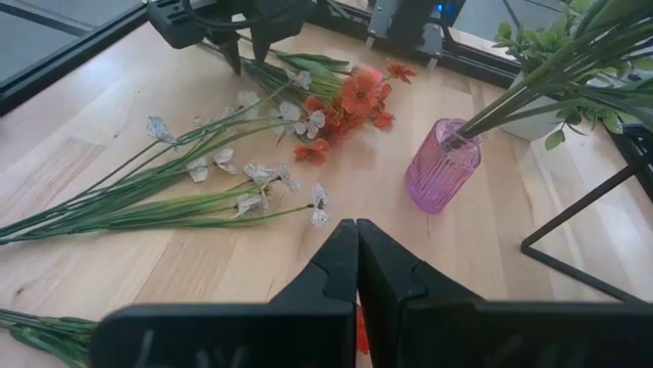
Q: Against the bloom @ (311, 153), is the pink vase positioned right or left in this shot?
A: right
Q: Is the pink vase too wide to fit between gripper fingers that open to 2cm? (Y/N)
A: Y
